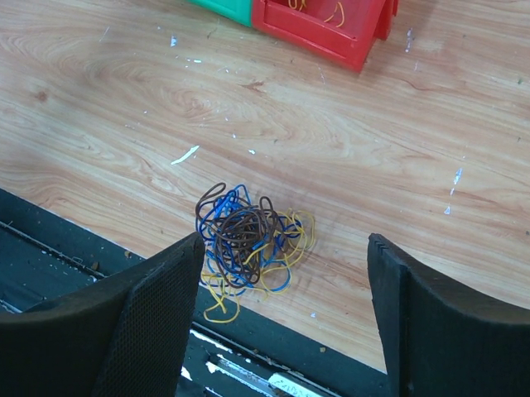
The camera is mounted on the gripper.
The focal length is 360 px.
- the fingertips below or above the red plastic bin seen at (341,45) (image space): below
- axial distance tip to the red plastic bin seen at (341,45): 22.3 cm
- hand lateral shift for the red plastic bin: 4.1 cm right
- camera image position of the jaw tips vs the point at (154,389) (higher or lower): higher
